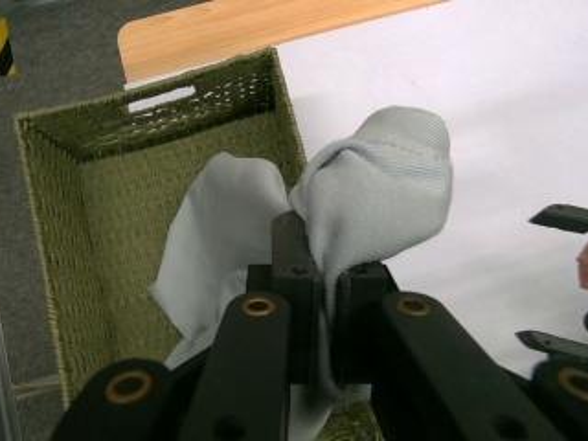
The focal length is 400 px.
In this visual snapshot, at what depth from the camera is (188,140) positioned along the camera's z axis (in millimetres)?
473

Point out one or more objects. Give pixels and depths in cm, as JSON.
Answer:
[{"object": "T-shirt", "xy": [379, 190], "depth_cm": 8.9}, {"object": "basket", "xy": [79, 228], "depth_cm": 42.7}]

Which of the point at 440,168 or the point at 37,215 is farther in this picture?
the point at 37,215

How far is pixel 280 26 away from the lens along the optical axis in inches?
20.31

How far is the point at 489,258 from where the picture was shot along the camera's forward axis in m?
0.48

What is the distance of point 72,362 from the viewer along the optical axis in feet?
1.11

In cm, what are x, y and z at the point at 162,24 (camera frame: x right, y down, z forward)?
(-17.4, -25.9, 51.4)

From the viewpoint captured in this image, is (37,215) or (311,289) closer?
(311,289)

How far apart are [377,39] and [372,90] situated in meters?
0.07

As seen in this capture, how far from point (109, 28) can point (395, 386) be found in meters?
1.38

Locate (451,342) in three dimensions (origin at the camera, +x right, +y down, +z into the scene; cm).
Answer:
(2.5, 1.9, 6.4)

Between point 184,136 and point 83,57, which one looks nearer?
point 184,136

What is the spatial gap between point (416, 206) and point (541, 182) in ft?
1.60

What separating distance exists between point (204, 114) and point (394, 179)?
39.7 cm

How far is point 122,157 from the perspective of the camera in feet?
1.53

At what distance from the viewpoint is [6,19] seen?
1147 mm

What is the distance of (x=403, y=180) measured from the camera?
0.299ft

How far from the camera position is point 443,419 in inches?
2.03
